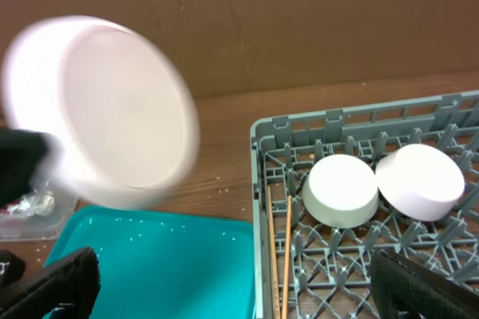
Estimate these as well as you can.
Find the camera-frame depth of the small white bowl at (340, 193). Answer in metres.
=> About 0.422 m.
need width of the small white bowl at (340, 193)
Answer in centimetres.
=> It measures about 10.7 cm.
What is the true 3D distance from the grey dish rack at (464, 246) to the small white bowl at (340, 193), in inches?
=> Around 8.0 in, point to point.
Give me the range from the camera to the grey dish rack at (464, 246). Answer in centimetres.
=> The grey dish rack at (464, 246) sits about 42.3 cm away.
